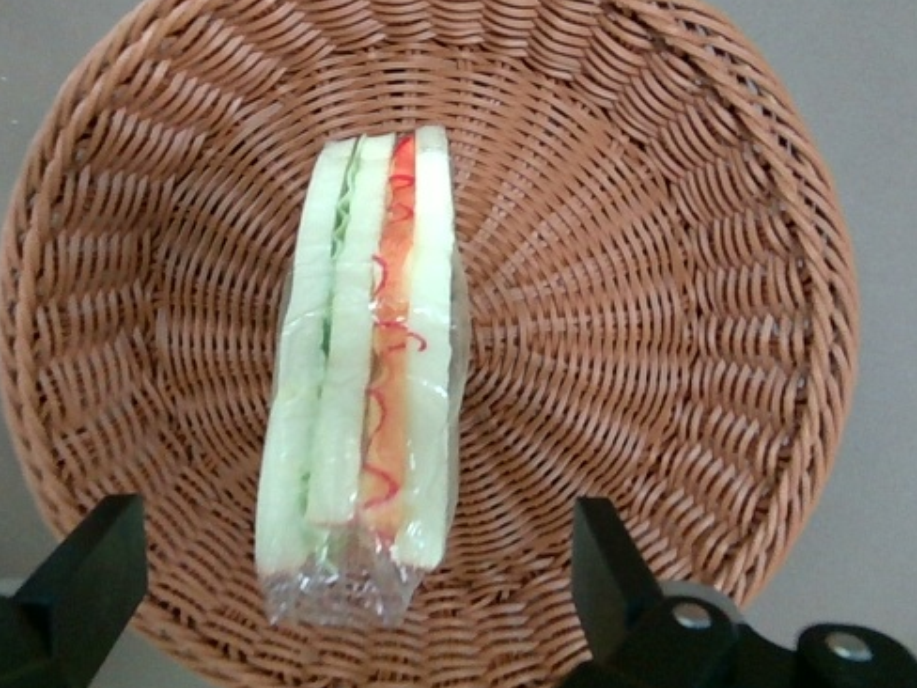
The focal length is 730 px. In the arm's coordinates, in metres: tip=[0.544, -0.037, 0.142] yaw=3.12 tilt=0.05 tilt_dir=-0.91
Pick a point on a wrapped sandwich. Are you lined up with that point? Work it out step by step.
Wrapped sandwich: at (363, 397)
Where the gripper would land: (372, 472)
Error right in the picture ≈ -0.003 m
Error up in the picture ≈ 0.015 m
Picture right, in the arm's axes = (cos(yaw), sin(yaw)) = (cos(3.12), sin(3.12)) = (-1.000, 0.022)
Picture up, in the arm's axes = (-sin(yaw), cos(yaw)) = (-0.022, -1.000)
Move = error right × picture right + error up × picture up = -0.003 × (-1.000, 0.022) + 0.015 × (-0.022, -1.000) = (0.003, -0.015) m
Target = tip + move = (0.544, -0.037) + (0.003, -0.015) = (0.547, -0.052) m
Length of the move = √(0.003² + (-0.015)²) = 0.015 m
Lined up (within 0.02 m)? 0.015 < 0.02, so yes
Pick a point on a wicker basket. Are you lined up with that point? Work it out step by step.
Wicker basket: at (656, 211)
Where the gripper would land: (372, 472)
Error right in the picture ≈ 0.100 m
Error up in the picture ≈ 0.060 m
Picture right, in the arm's axes = (cos(yaw), sin(yaw)) = (cos(3.12), sin(3.12)) = (-1.000, 0.022)
Picture up, in the arm's axes = (-sin(yaw), cos(yaw)) = (-0.022, -1.000)
Move = error right × picture right + error up × picture up = 0.100 × (-1.000, 0.022) + 0.060 × (-0.022, -1.000) = (-0.101, -0.058) m
Target = tip + move = (0.544, -0.037) + (-0.101, -0.058) = (0.443, -0.095) m
Length of the move = √((-0.101)² + (-0.058)²) = 0.116 m
Lined up (within 0.02 m)? 0.116 ≥ 0.02, so no
